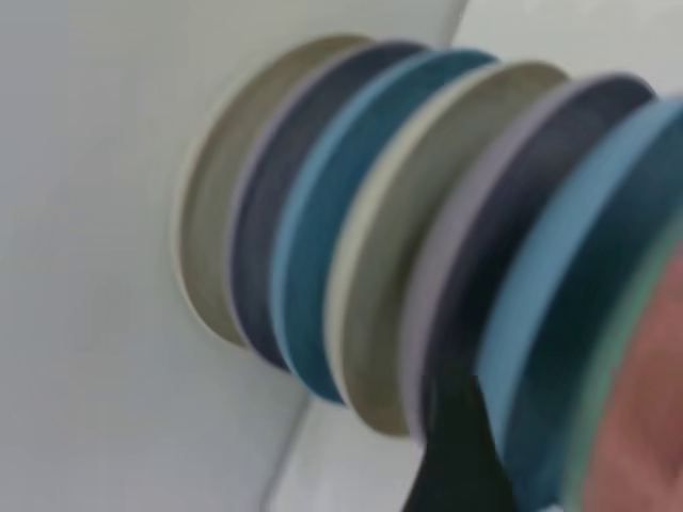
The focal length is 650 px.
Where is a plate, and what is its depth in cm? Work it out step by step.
Position in the image: (428, 157)
Opposite edges: (344, 396), (492, 66)
Size in the image = √((492 − 344)² + (396 − 66)²) = 362 px
Physical size ≈ 15.4 cm
Distance from the camera = focal length × physical size / size in the image = 650 × 15.4 / 362 = 27.7 cm
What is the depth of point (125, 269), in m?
0.322
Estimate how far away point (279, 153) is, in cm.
29.3
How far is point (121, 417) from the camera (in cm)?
35.4
